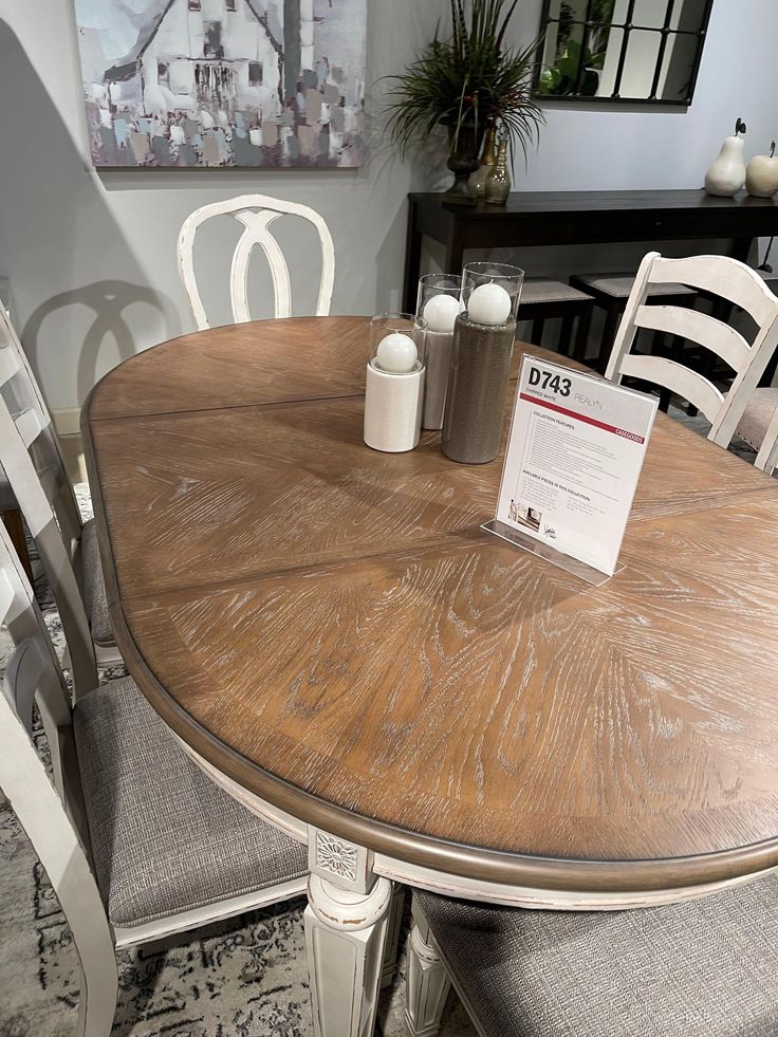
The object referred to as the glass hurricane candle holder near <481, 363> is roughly 32 centimetres long.
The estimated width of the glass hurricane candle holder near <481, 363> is 9 centimetres.
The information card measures 19 centimetres across.
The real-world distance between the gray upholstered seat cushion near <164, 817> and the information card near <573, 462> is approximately 76 centimetres.
